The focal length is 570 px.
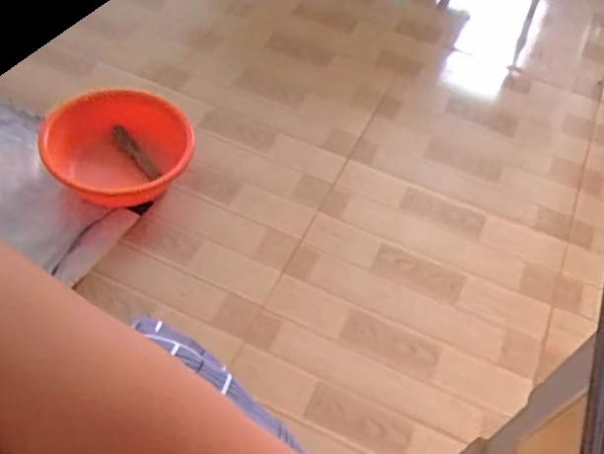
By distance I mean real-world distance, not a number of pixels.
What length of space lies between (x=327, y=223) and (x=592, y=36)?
1.620 meters

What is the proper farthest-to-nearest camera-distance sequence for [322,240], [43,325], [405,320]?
1. [322,240]
2. [405,320]
3. [43,325]

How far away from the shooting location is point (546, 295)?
1379 millimetres

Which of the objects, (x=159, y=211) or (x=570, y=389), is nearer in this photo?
(x=570, y=389)

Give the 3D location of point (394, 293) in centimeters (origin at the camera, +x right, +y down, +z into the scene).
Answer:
(21.6, 15.6, 134.0)

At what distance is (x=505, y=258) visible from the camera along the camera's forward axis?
1.427 metres

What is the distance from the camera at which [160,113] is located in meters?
1.501

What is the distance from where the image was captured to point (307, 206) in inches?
62.06

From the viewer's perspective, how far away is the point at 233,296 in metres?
1.333

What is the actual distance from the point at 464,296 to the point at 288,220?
1.614 ft

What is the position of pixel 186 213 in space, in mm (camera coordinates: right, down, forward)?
(-295, -34, 1458)

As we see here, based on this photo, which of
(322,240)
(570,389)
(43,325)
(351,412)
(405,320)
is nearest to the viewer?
(43,325)

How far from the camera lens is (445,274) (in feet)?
4.550

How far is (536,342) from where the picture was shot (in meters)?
1.302

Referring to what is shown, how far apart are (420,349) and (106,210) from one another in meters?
0.821

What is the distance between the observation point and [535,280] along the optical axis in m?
1.394

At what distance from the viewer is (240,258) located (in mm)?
1403

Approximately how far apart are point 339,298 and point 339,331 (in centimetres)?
9.2

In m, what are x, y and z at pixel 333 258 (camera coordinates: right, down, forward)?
(0.077, 0.077, 1.415)

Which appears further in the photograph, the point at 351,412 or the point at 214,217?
the point at 214,217

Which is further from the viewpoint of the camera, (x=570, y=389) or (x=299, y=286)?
(x=299, y=286)

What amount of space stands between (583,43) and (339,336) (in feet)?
6.123

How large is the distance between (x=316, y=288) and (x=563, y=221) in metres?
0.713
